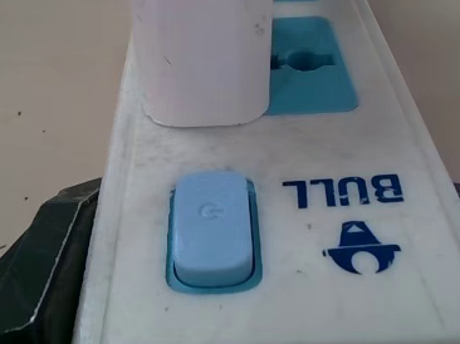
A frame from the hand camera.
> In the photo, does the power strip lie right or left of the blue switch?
Right.
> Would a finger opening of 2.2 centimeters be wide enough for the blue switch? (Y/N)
Y.
